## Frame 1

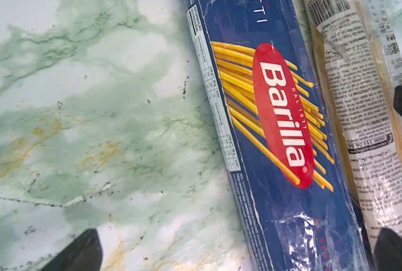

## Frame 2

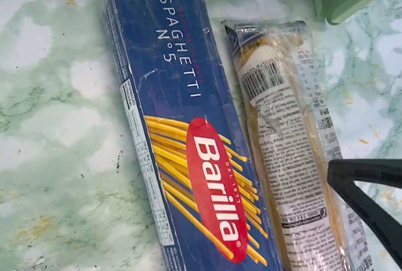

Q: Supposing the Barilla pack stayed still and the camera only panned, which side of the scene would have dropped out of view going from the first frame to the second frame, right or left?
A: left
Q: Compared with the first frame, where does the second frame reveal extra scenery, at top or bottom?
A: top
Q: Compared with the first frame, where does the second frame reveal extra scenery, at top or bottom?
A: top
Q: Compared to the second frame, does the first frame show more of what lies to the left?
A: yes
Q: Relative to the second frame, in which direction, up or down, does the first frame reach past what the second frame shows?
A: down
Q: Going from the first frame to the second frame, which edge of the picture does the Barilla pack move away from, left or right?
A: right
